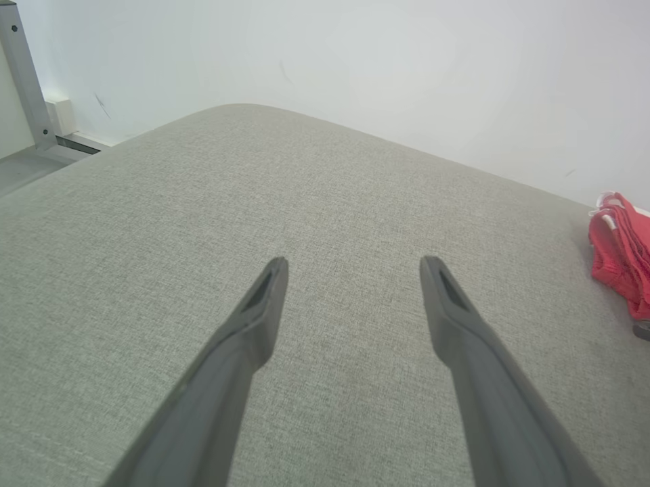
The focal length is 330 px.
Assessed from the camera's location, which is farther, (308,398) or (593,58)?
(593,58)

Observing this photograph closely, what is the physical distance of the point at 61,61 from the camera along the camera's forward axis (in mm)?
792

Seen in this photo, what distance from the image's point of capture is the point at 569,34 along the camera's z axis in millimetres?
489

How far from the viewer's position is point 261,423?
0.572ft

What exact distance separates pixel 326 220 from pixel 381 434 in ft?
0.565

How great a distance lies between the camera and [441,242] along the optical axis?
28.4 cm

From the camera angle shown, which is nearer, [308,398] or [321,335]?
[308,398]

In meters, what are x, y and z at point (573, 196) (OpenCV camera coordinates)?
(0.490, -0.094, 0.608)

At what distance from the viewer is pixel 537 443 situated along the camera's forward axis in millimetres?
50

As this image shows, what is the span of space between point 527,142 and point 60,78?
105.5 cm

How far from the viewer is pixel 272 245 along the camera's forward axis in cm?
25.8

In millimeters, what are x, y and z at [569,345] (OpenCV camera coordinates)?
(178, 74, 219)

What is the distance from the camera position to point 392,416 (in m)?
0.179

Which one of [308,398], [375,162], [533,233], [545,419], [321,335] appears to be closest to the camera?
[545,419]

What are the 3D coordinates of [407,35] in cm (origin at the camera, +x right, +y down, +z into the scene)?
(14.2, -35.8, 56.3)

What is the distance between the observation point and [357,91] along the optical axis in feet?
2.083

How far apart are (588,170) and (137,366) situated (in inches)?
29.27

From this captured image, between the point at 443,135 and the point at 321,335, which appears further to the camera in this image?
the point at 443,135

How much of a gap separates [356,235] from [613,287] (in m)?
0.235

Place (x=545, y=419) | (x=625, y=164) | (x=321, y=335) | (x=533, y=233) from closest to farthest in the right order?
(x=545, y=419), (x=321, y=335), (x=533, y=233), (x=625, y=164)

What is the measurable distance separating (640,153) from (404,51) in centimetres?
46.0

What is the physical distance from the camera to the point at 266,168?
13.54 inches

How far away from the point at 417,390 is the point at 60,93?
3.488ft
